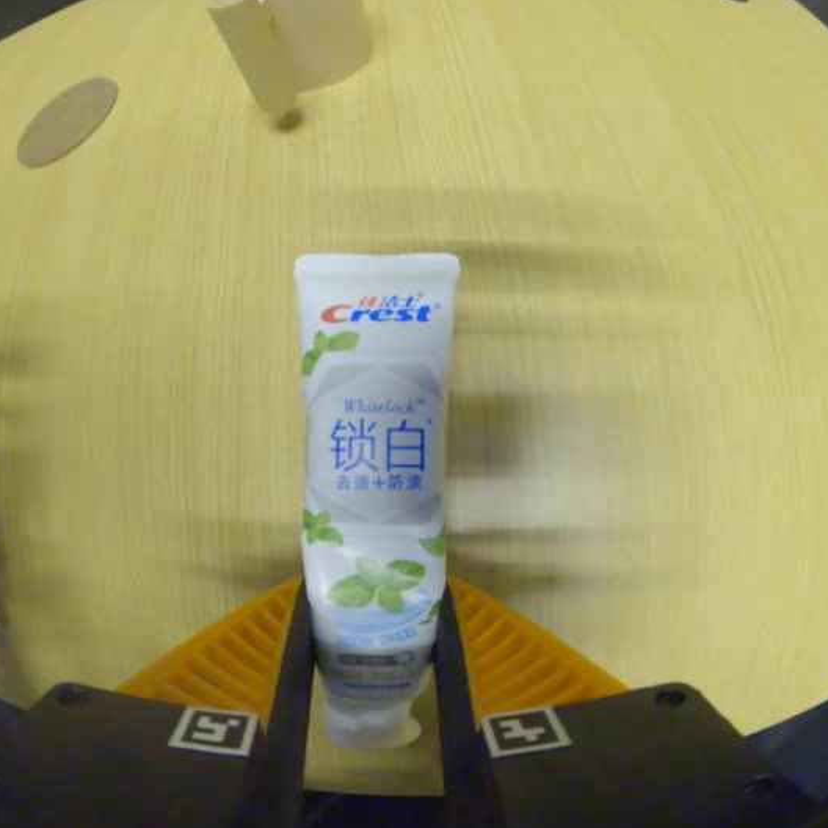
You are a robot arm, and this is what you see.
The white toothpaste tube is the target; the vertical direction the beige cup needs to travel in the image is down.
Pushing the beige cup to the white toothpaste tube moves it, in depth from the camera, closer
